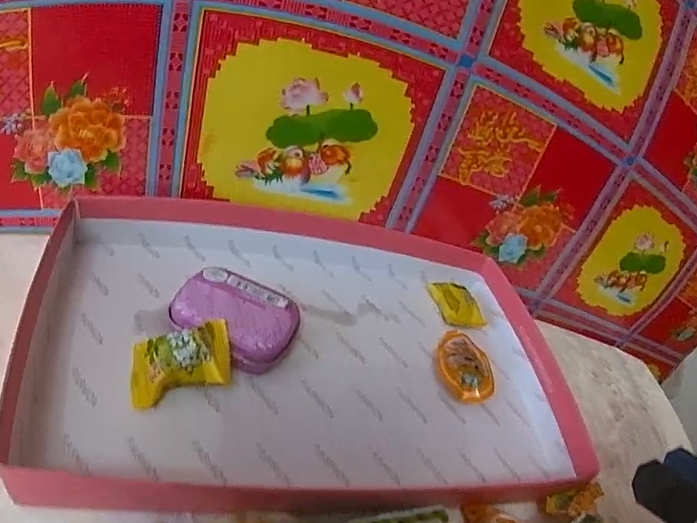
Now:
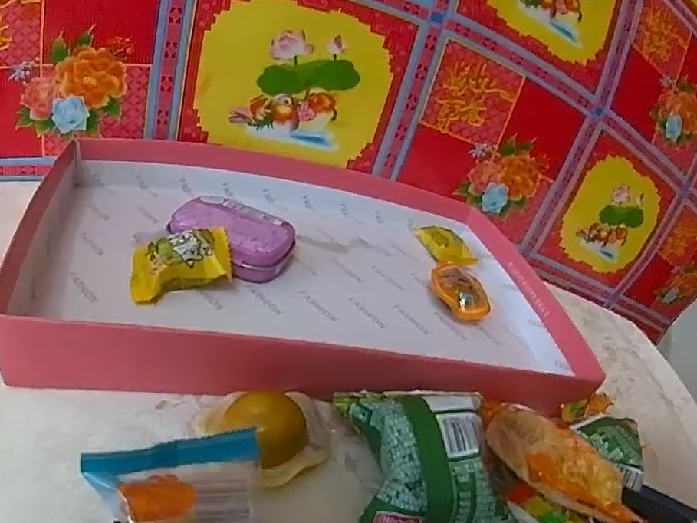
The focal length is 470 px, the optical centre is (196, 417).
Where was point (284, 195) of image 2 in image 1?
[292, 251]
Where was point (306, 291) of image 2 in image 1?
[306, 381]
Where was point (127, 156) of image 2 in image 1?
[128, 215]
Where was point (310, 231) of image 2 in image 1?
[317, 297]
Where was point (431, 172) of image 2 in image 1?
[449, 219]
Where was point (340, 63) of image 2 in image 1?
[356, 113]
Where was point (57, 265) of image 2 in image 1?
[58, 357]
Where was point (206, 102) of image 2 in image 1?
[211, 156]
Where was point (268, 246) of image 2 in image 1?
[270, 341]
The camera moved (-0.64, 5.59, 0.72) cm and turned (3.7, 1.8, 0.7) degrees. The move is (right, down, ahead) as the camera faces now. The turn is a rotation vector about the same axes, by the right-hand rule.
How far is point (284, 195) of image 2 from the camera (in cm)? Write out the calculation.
Match in image 1: (292, 251)
Lens distortion: too large to triangulate
Depth: about 26.8 cm
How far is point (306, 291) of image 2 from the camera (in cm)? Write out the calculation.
Match in image 1: (306, 381)
Lens distortion: small
With the camera's turn undone = (306, 381) rotated by (-3.7, -1.8, -0.7) degrees = (290, 410)
Parallax in y = 410 - 291 = 119 px
Pixels from centre = 410 - 417 = -7 px
Depth = (focal length * move down - pixels from centre * move ahead) / parallax = (470 * 5.59 - (-7) * 0.72) / 119 = (2627.3 - (-5.04)) / 119 = 2632.34 / 119 = 22.1 cm
